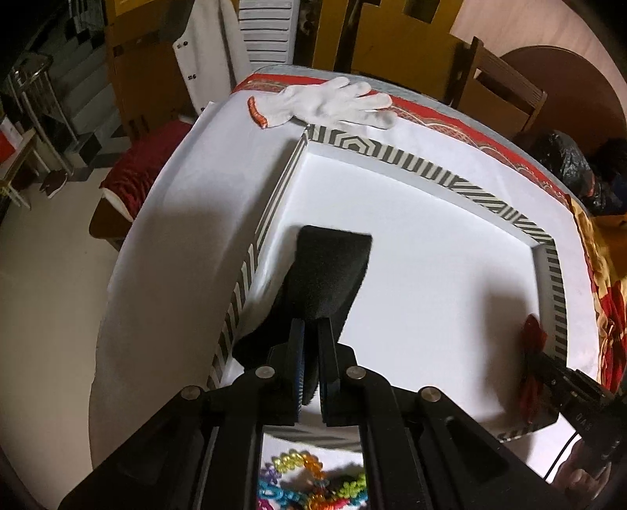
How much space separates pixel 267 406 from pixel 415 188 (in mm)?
227

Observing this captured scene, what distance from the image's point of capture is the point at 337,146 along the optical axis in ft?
0.662

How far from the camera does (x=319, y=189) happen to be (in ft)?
0.659

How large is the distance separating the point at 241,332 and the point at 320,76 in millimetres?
379

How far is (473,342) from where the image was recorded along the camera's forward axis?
0.168 m

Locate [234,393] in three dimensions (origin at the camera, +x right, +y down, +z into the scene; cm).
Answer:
(-2.4, 3.8, 6.1)

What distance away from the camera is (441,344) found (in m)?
0.164

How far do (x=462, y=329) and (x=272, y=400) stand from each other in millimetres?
175

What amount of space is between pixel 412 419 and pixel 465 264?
0.604 ft

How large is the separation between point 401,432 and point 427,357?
13.3cm

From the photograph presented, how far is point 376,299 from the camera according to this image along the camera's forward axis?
171 millimetres

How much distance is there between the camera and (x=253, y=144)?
219mm

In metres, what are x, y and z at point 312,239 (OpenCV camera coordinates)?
(-0.001, -0.013, 0.135)

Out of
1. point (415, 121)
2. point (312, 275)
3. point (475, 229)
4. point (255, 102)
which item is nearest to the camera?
point (312, 275)

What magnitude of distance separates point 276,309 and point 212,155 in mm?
176

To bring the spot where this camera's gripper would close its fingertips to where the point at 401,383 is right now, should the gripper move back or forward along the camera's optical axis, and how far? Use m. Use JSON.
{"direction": "forward", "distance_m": 0.019}

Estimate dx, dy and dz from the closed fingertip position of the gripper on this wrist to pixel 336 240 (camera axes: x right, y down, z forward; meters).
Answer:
(0.013, -0.048, 0.006)

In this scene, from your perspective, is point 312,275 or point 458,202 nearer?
point 312,275

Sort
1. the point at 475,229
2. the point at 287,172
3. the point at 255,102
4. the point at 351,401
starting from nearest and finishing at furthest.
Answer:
the point at 351,401
the point at 287,172
the point at 475,229
the point at 255,102

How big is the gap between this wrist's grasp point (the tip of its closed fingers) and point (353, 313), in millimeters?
44

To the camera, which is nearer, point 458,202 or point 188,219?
point 188,219

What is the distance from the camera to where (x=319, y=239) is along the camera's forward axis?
13.5 centimetres

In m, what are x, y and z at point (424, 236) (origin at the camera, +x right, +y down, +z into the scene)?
(0.099, -0.024, 0.198)

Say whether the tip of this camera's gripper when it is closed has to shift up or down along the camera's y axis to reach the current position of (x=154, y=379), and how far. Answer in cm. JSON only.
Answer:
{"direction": "down", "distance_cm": 4.7}

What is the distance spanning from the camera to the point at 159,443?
0.040 meters

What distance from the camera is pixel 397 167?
0.204 m

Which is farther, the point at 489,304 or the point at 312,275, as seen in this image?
the point at 489,304
